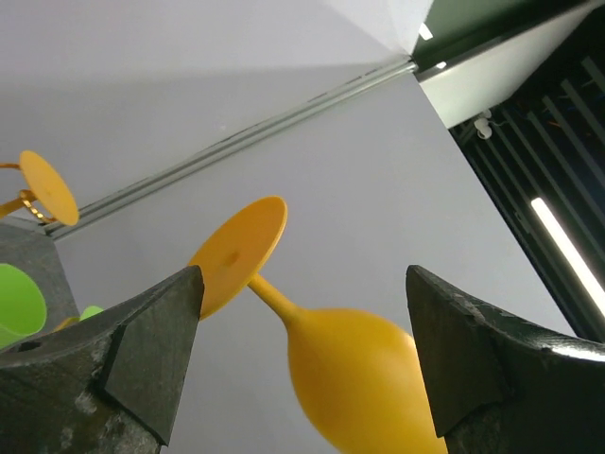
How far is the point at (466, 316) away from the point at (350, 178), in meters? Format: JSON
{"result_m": 0.792}
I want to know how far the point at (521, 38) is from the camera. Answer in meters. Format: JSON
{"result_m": 1.401}
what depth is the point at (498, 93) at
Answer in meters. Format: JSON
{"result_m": 1.987}
